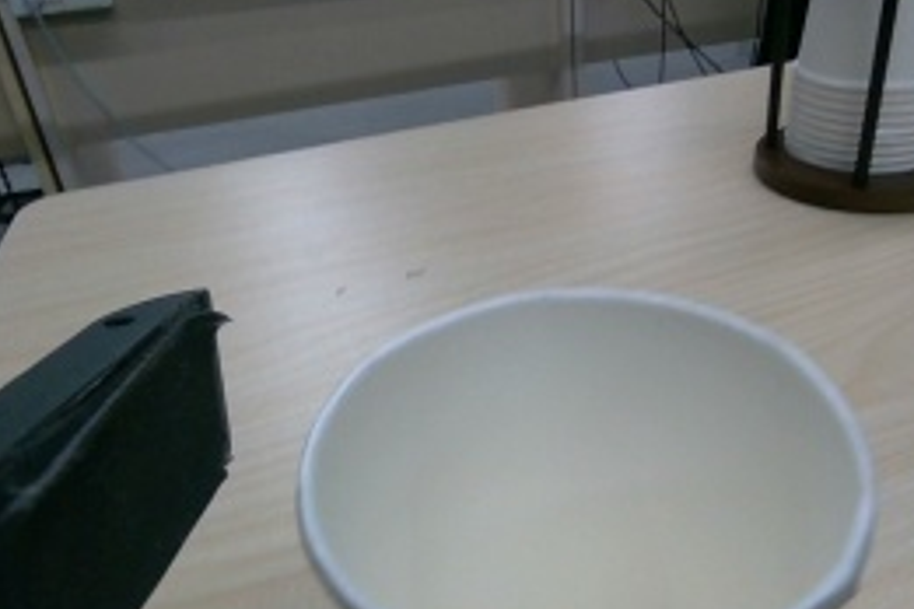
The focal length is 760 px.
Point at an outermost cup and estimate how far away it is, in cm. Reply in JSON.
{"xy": [586, 470], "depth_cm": 13.9}
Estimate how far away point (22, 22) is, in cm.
138.4
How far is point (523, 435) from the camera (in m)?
0.134
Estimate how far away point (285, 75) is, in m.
1.611
